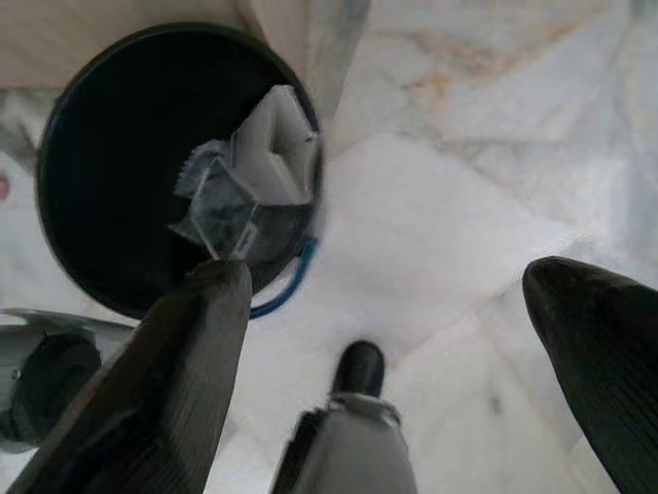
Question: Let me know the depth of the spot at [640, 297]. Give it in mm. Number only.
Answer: 69

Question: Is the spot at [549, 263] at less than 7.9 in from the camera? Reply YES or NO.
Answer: YES.

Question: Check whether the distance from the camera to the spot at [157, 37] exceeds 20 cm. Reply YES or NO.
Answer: YES.

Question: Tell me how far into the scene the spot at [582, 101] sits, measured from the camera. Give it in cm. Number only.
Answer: 63.0

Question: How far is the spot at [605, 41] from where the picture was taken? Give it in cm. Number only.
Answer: 62.9

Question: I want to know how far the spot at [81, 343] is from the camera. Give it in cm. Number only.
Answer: 34.8

